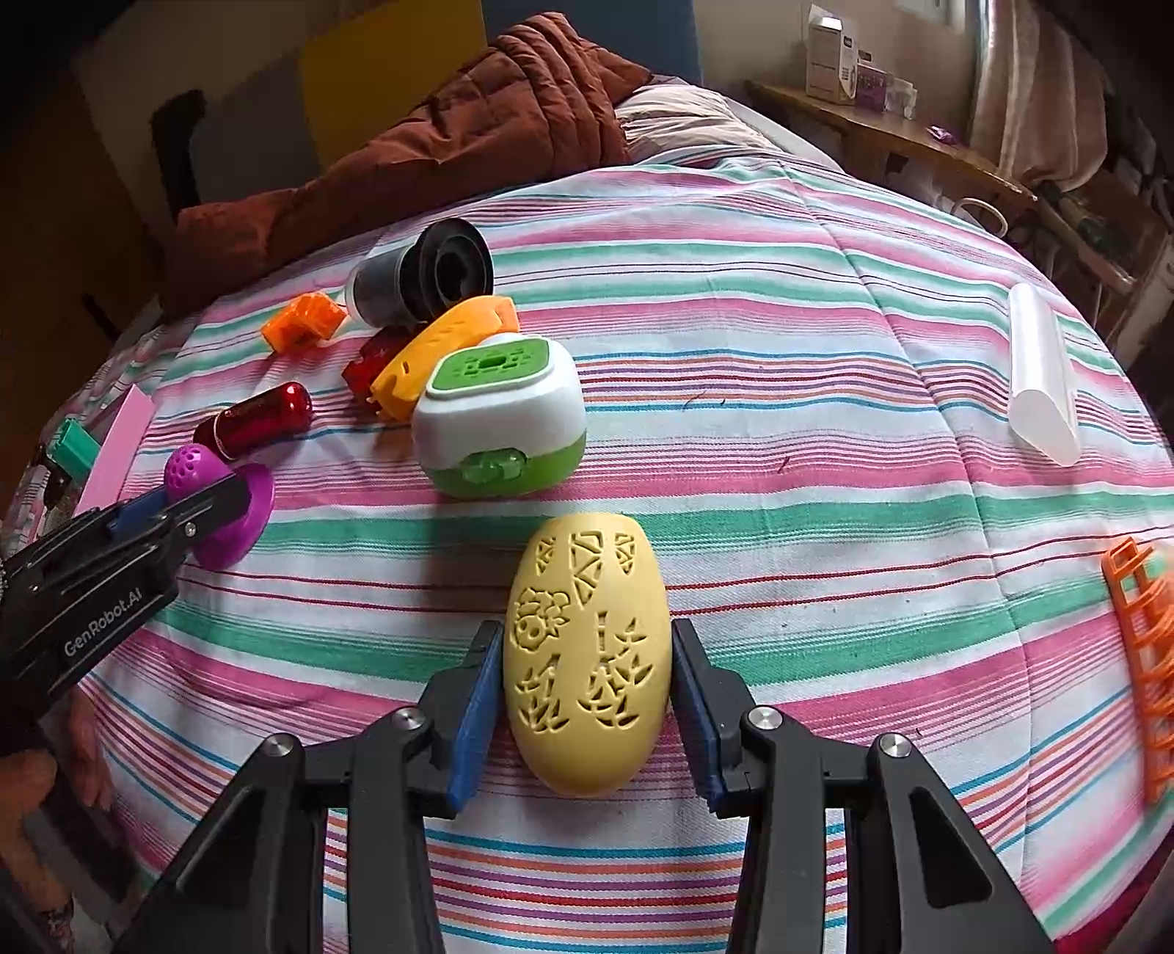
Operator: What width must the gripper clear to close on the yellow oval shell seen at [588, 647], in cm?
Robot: roughly 4.0 centimeters
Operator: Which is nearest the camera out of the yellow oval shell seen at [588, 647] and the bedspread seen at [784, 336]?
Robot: the yellow oval shell
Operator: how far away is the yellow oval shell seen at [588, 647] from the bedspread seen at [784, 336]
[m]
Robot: roughly 0.165 meters
